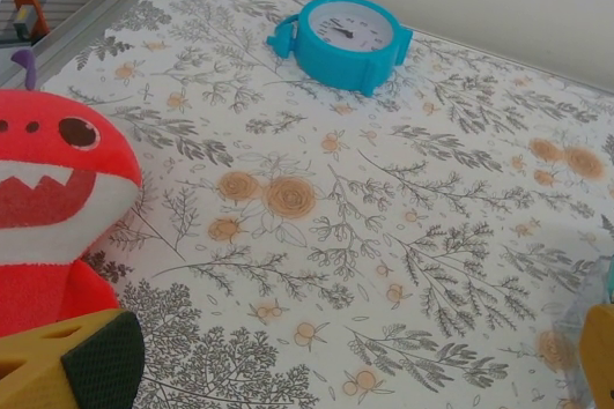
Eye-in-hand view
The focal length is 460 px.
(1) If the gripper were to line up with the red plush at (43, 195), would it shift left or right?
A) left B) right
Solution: A
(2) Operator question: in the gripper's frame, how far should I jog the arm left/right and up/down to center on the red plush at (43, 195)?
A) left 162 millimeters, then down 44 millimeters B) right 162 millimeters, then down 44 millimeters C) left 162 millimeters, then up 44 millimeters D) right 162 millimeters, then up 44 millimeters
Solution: A
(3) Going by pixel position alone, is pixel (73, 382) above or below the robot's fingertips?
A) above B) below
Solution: B
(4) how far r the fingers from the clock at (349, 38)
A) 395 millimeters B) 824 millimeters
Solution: A
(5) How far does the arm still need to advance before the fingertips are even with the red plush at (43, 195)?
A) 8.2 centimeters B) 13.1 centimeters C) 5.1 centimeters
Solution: B
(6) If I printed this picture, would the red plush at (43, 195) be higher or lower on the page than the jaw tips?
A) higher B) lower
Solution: A
